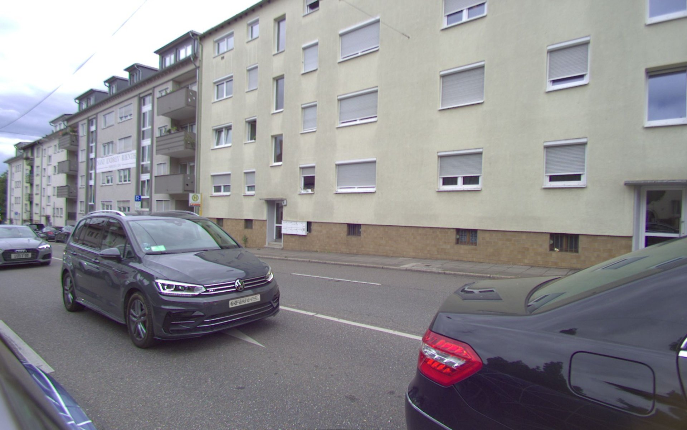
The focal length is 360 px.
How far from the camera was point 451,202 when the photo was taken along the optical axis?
41.9 feet

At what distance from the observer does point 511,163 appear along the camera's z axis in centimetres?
1155

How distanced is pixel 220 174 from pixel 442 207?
47.3 feet

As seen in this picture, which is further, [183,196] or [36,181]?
[36,181]

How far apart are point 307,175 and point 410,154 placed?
567 cm

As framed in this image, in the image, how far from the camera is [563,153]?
10786 millimetres

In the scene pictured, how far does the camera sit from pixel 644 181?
921cm

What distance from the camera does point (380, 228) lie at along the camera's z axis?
14.7 m

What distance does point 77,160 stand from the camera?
141 ft

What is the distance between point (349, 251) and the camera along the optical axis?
1566cm

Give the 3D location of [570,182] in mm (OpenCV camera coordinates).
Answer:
(6922, -898, 10658)

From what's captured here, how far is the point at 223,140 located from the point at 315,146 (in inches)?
318

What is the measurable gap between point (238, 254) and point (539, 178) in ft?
32.3

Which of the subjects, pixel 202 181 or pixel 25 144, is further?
pixel 25 144

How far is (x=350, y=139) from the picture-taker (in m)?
15.7

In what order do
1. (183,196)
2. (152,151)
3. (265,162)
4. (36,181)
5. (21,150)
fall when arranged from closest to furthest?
(265,162), (183,196), (152,151), (36,181), (21,150)

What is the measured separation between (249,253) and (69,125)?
48.6 meters

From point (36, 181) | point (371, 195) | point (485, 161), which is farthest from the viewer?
point (36, 181)

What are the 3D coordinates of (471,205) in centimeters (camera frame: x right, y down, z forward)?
(460, -26, 1234)

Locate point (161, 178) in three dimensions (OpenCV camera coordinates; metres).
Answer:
(-12.39, -2.42, 24.97)

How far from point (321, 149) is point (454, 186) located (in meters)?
6.59

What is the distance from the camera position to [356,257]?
14.9 metres
